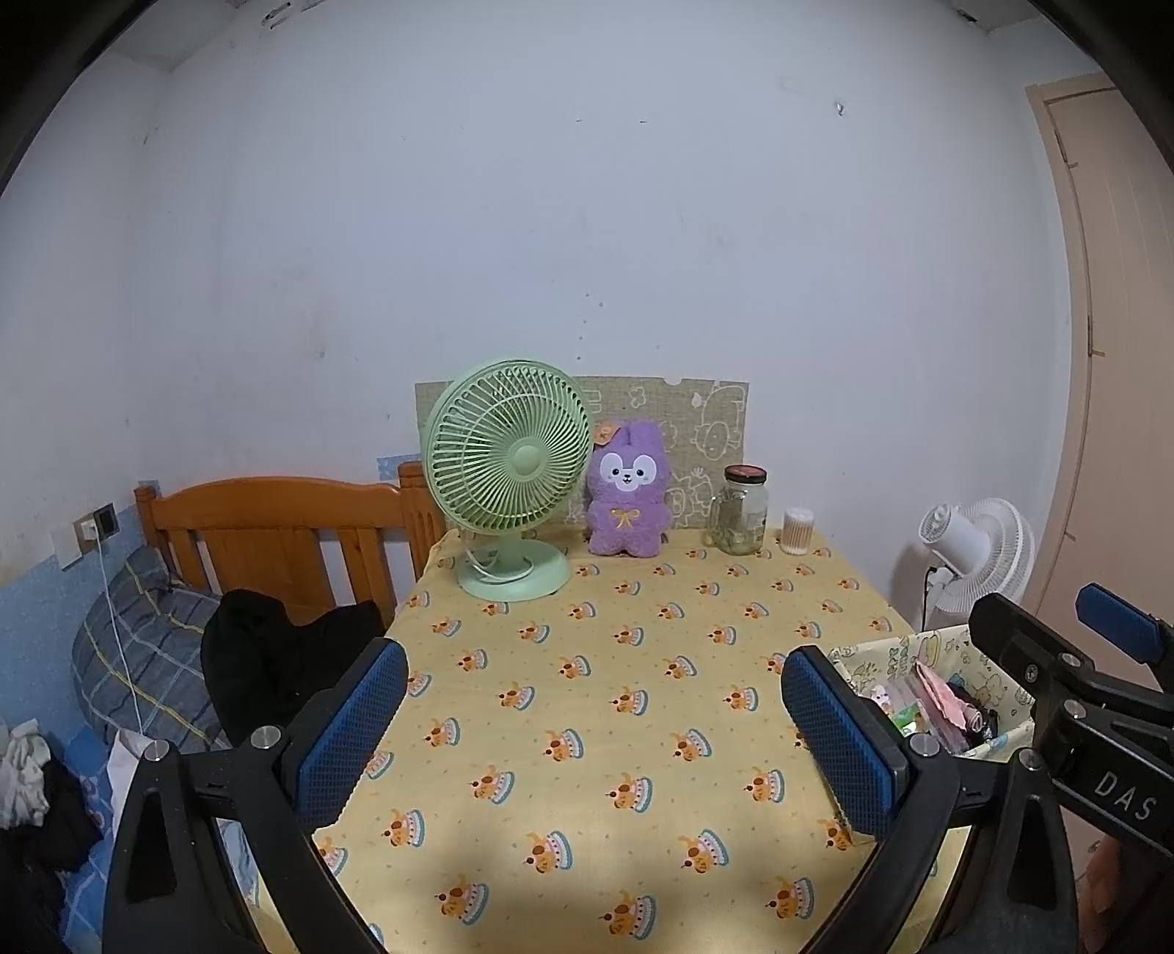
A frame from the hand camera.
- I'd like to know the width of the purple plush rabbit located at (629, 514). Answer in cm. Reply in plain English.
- Measured across, the purple plush rabbit located at (629, 514) comes to 12.6 cm.
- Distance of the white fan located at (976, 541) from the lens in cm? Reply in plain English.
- Relative to the camera, the white fan located at (976, 541) sits at a depth of 66.4 cm.
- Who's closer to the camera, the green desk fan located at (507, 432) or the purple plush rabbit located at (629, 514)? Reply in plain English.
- Looking at the green desk fan located at (507, 432) and the purple plush rabbit located at (629, 514), what sits nearer the lens is the green desk fan.
